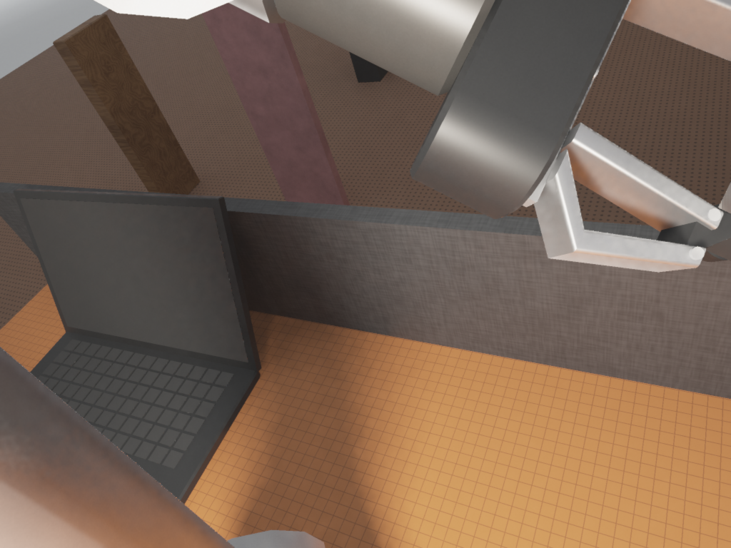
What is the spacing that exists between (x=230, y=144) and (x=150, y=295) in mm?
2234

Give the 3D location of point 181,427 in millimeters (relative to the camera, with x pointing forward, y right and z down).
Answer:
(572, -186, 155)

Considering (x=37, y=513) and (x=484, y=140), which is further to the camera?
(x=484, y=140)

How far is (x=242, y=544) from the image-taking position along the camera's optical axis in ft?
1.058

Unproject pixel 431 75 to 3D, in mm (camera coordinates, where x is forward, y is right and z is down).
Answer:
(204, 24, -72)

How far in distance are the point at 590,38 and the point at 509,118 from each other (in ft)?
0.125

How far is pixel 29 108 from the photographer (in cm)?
396.7

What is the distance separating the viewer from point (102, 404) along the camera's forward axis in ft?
2.049

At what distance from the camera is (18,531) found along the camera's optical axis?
0.144 meters

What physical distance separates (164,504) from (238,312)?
377mm

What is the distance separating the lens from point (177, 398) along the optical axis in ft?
1.974

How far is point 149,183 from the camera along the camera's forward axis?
2.323 m

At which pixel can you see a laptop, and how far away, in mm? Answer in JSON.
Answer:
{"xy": [146, 322], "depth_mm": 652}

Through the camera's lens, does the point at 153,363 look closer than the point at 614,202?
No

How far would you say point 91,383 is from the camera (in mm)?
654

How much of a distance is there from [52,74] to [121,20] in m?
1.018

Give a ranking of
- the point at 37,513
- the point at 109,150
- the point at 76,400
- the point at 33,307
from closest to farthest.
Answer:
the point at 37,513 → the point at 76,400 → the point at 33,307 → the point at 109,150

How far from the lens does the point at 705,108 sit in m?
1.952
